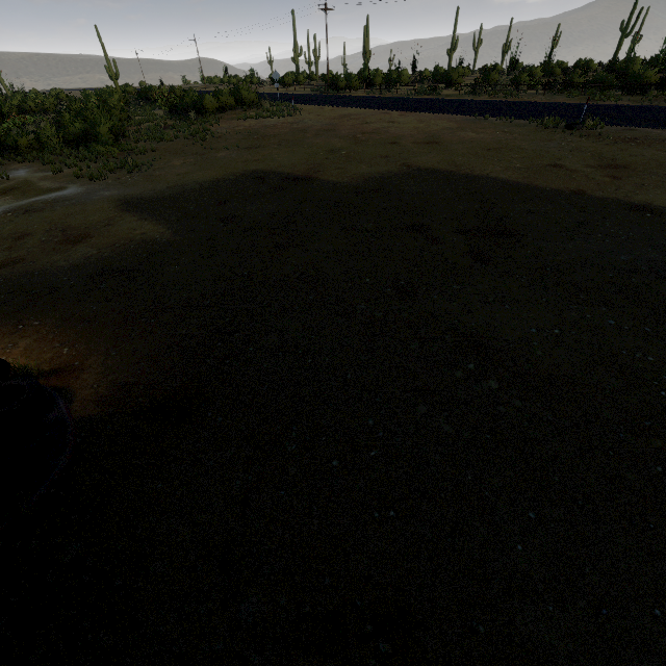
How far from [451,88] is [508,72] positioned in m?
27.0

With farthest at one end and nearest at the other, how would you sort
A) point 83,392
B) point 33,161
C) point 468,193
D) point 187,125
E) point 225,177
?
point 187,125 > point 33,161 > point 225,177 > point 468,193 > point 83,392

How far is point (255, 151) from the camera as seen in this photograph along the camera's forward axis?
15.9 meters

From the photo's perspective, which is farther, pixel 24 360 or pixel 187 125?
pixel 187 125

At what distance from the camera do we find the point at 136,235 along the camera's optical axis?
8156 mm

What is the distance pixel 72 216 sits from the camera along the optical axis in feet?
31.6

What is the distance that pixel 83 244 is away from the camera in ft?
26.2

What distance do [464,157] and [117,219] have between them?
11997 millimetres

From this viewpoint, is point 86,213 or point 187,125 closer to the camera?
point 86,213

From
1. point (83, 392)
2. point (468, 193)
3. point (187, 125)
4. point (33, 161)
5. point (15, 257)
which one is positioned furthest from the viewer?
point (187, 125)

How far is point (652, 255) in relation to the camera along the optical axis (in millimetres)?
6062

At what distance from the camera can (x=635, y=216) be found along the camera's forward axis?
7543 mm

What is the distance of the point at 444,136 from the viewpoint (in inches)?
622

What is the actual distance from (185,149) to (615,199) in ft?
61.5

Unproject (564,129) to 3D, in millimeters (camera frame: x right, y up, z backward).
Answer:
(10669, 9374, -15344)

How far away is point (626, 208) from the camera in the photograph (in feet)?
26.1

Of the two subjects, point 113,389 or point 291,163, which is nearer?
point 113,389

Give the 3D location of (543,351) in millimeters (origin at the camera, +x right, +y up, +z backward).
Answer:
(2719, -235, -4297)

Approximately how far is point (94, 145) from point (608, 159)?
903 inches

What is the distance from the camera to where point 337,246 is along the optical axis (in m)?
7.14

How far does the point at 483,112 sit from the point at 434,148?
9532mm

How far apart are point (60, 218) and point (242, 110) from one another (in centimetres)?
2368

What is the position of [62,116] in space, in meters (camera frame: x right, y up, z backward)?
(-21.43, 17.22, -26.42)
